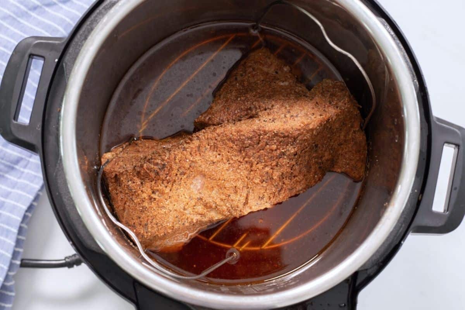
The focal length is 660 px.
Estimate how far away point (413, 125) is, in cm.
49.1
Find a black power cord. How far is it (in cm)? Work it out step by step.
Location: (52, 262)
Edge pixels: (19, 265), (81, 260)
Size in the image = √((81 − 19)² + (265 − 260)²) = 62 px
True size ≈ 5.8 cm
Distance = focal length × true size ÷ size in the image = 660 × 5.8 ÷ 62 = 61.7 cm
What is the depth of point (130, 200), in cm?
54.4
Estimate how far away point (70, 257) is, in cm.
60.4
